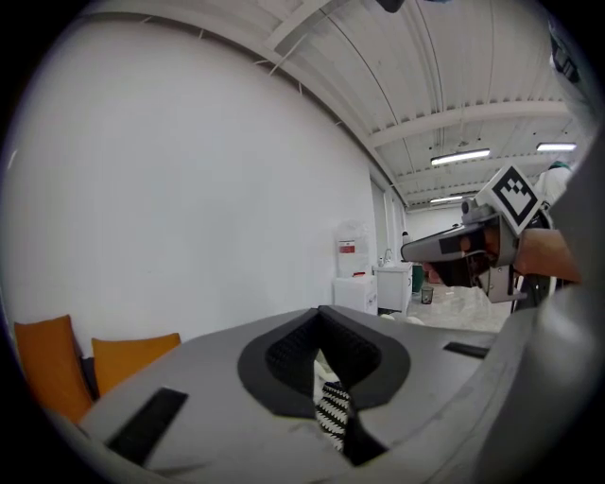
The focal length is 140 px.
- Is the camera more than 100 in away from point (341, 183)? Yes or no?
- no
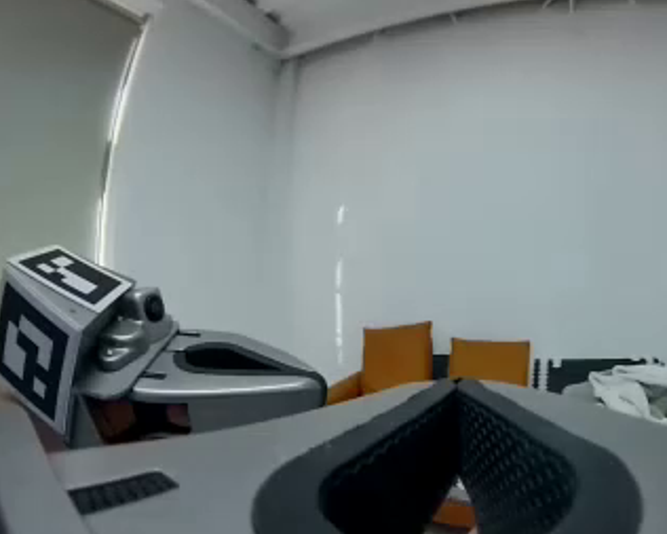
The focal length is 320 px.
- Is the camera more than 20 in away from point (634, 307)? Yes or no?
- yes
